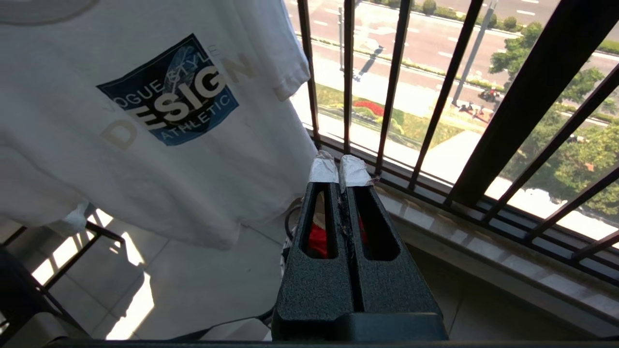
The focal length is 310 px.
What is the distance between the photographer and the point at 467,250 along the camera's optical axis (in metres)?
1.05

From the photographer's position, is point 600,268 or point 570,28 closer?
point 570,28

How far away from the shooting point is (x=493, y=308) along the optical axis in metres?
1.15

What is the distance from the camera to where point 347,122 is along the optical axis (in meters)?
1.05

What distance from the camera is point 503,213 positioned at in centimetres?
101.1

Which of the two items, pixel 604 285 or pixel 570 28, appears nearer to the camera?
pixel 570 28

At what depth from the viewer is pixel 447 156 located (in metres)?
0.95

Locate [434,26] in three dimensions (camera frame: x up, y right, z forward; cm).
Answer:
(31.5, 26.5, 66.3)

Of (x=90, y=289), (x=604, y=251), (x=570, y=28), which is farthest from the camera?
(x=90, y=289)

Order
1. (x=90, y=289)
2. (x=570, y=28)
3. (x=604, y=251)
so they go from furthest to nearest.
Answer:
(x=90, y=289) → (x=604, y=251) → (x=570, y=28)

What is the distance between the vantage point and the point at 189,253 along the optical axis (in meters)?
1.37

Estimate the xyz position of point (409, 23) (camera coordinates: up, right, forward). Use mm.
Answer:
(334, 219, 687)

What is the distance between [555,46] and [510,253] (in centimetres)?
70.4

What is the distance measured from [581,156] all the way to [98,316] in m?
1.68

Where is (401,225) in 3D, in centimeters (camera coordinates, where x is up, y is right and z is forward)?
(-18.7, 33.0, 113.2)

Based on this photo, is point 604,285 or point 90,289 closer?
point 604,285

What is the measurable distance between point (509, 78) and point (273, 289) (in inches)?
41.78

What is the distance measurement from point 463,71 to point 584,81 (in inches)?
8.71

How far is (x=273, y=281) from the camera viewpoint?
1.27 metres

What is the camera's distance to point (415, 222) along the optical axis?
1.11m

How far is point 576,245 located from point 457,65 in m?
0.69

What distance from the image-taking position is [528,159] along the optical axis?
31.85 inches

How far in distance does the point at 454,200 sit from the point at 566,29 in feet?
2.10
